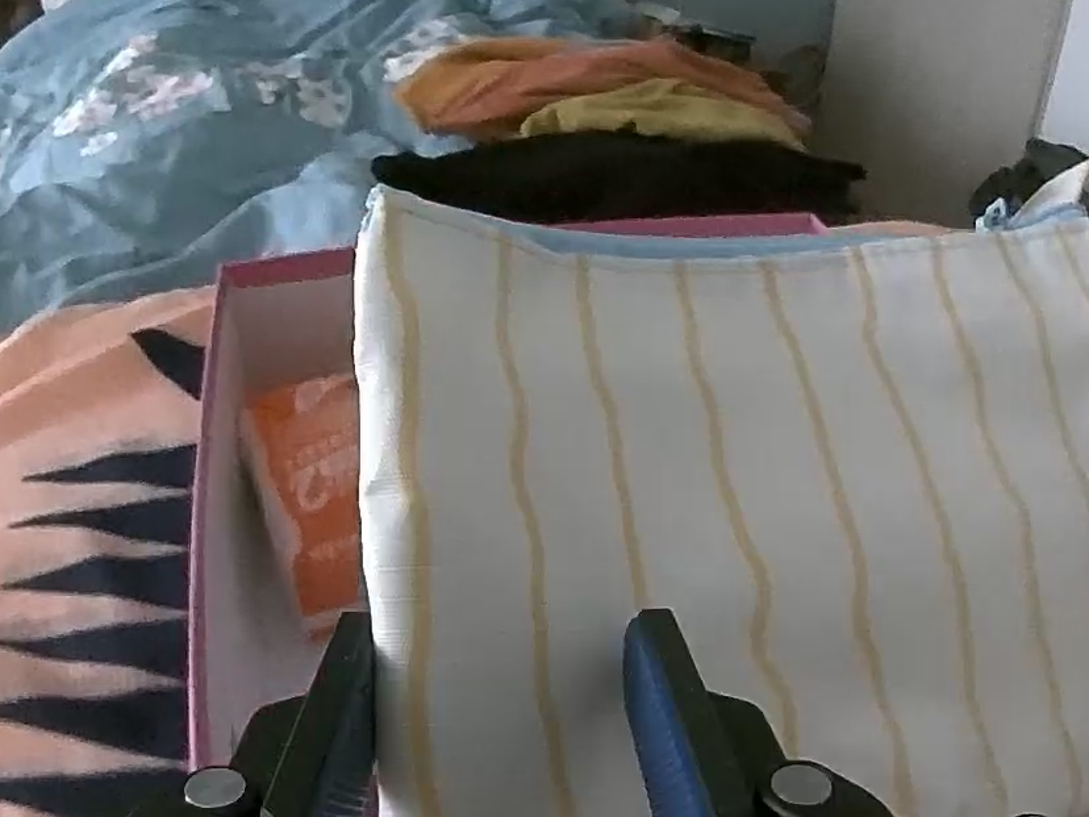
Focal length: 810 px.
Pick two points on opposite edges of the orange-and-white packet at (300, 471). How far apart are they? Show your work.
Real span ≈ 9.5 cm
Endpoints: (299, 382), (302, 614)
Span in the image = √((302 − 299)² + (614 − 382)²) = 232 px
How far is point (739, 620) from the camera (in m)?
0.134
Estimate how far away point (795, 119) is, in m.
1.032
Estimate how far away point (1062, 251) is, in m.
0.162
